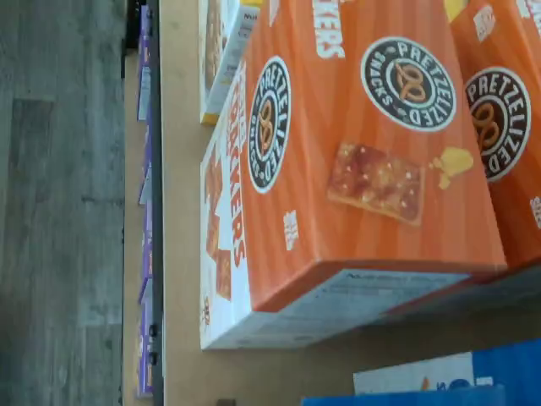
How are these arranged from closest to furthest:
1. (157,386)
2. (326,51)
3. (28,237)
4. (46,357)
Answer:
(326,51), (157,386), (46,357), (28,237)

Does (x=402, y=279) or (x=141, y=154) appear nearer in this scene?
(x=402, y=279)

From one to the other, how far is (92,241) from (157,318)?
2.431 ft

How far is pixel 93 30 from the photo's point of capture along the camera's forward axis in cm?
125.7

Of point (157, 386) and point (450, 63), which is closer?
point (450, 63)

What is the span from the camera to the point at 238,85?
274mm

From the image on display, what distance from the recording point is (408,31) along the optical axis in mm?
203

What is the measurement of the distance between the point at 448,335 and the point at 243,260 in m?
0.215

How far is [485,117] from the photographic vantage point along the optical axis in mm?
254

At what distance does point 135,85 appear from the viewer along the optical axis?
1163mm

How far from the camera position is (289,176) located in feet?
0.601

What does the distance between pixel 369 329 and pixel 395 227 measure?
22.5 cm

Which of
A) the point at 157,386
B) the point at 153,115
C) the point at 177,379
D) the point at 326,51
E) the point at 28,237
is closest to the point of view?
the point at 326,51

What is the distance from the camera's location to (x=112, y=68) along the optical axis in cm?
123.2

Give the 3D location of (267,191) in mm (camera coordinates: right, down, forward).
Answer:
(-4, -8, 207)

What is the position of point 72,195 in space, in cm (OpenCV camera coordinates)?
(-43.3, -3.4, 108.0)

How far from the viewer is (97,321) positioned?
1001 millimetres

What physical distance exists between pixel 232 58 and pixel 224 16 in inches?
1.01

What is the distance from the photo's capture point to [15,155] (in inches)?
42.38

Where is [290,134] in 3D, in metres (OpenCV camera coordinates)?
(0.005, -0.029, 0.186)

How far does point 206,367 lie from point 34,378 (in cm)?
74.2

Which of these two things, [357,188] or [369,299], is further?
[369,299]

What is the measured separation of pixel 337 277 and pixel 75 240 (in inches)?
38.45
